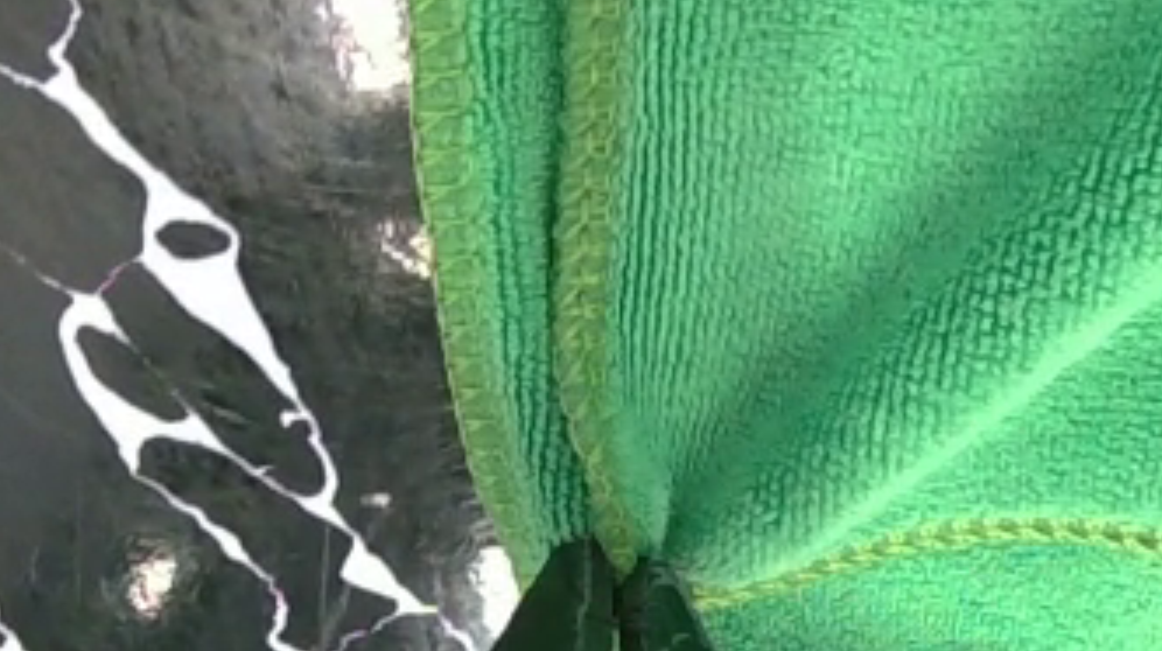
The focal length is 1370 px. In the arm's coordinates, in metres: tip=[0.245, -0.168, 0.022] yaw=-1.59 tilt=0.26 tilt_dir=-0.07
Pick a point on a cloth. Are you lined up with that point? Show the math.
Cloth: pixel (1090, 71)
Where the gripper would land: (621, 543)
Offset right in the image ≈ 0.042 m
Offset up in the image ≈ 0.058 m
Image right, in the arm's axes = (cos(yaw), sin(yaw)) = (cos(-1.59), sin(-1.59)) = (-0.019, -1.000)
Image up, in the arm's axes = (-sin(yaw), cos(yaw)) = (1.000, -0.019)
Move = offset right × image right + offset up × image up = 0.042 × (-0.019, -1.000) + 0.058 × (1.000, -0.019) = (0.057, -0.043) m
New position = tip + move = (0.245, -0.168) + (0.057, -0.043) = (0.302, -0.211) m
Distance to move = √(0.057² + (-0.043)²) = 0.071 m
Lined up (within 0.02 m)? 0.071 ≥ 0.02, so no
